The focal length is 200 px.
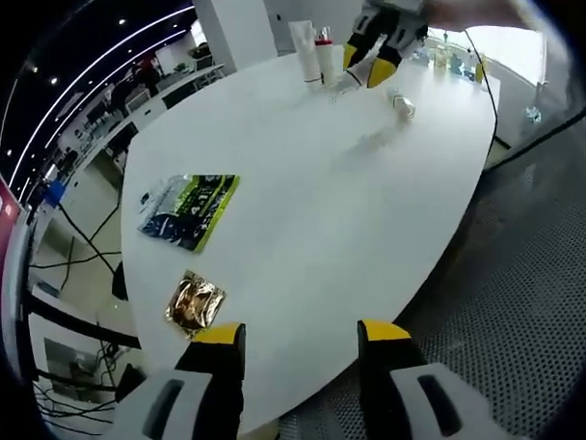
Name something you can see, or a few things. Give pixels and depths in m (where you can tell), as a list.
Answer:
- tall tube [304,50]
- tabletop [346,208]: 0.201 m

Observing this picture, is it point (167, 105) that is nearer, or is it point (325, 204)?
point (325, 204)

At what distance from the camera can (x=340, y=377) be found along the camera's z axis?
0.115 metres

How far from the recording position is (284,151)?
0.922 ft

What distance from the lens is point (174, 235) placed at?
230 millimetres

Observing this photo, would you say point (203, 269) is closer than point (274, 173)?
Yes

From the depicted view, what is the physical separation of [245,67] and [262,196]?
9.189 feet

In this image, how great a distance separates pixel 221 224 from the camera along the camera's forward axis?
0.226 m

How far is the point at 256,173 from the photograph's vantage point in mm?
264

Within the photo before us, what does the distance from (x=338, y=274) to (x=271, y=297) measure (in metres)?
0.061

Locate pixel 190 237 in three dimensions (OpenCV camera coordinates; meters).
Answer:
(-0.123, 0.020, 0.222)

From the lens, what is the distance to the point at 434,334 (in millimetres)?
114

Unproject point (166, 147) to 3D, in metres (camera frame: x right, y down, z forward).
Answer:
(-0.329, -0.193, 0.431)

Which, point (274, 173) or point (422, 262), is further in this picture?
point (274, 173)

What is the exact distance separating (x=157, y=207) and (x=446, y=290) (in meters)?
0.389

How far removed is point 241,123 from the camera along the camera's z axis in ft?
1.242

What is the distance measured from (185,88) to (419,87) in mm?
2644

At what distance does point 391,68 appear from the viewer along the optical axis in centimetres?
17.4
